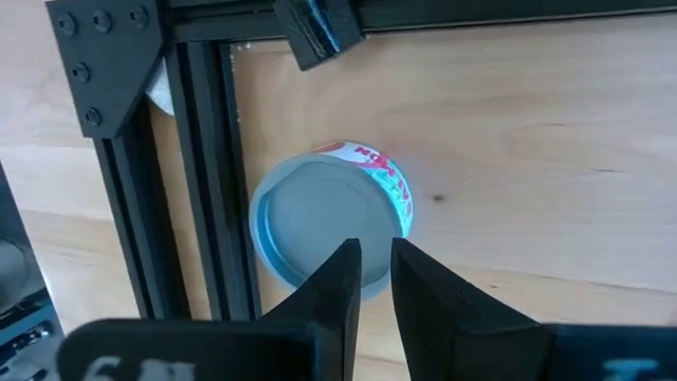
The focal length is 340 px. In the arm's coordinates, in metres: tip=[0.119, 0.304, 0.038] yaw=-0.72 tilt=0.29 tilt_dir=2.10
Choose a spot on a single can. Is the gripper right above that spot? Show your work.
Single can: pixel (330, 228)
Going straight down, the gripper lands at: (384, 230)
Error right in the picture ≈ -0.022 m
Error up in the picture ≈ -0.002 m
Picture right, in the arm's axes = (cos(yaw), sin(yaw)) = (cos(-0.72), sin(-0.72)) = (0.752, -0.659)
Picture up, in the arm's axes = (-sin(yaw), cos(yaw)) = (0.659, 0.752)
Move = error right * picture right + error up * picture up = -0.022 * (0.752, -0.659) + (-0.002) * (0.659, 0.752) = (-0.018, 0.013) m
Target = tip + move = (0.119, 0.304) + (-0.018, 0.013) = (0.101, 0.317) m
Distance to move = sqrt((-0.018)^2 + 0.013^2) = 0.022 m
Lined up (within 0.02 m)? 0.022 >= 0.02, so no
